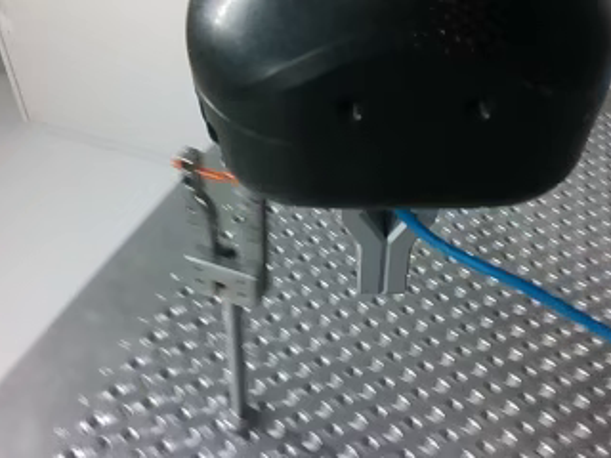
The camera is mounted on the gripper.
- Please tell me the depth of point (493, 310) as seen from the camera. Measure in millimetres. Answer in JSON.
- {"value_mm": 386}
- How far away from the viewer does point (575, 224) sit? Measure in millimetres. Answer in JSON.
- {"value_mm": 459}
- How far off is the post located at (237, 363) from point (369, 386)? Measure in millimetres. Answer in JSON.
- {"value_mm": 94}
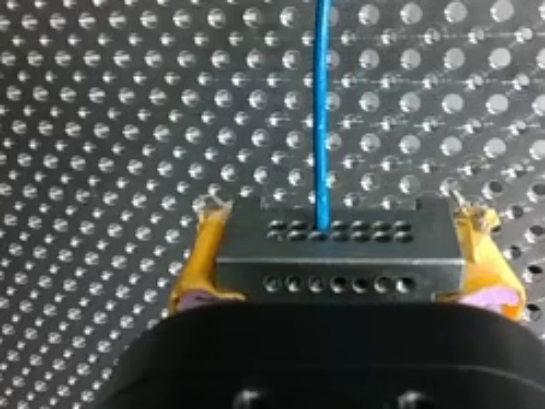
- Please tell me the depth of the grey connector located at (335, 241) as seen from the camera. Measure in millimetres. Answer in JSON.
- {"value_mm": 116}
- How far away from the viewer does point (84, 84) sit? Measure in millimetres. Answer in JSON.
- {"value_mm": 383}
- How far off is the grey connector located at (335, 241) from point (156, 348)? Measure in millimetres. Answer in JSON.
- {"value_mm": 42}
